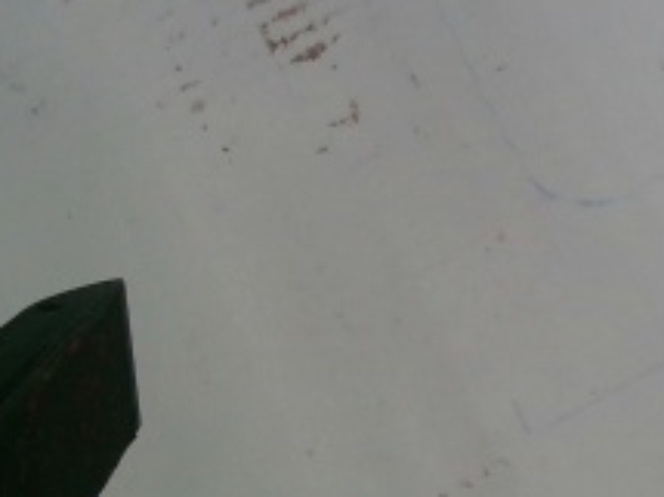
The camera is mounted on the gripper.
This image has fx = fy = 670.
Quick one: depth of the spot at pixel (205, 285)? No need to be exact.
28 centimeters.

how far away is the spot at pixel (26, 436) from the camera in this shot
No need to be exact.
Maybe 7 centimeters.

In this image, is the spot at pixel (418, 260) over 20 centimeters away from the camera? True or false?
True.

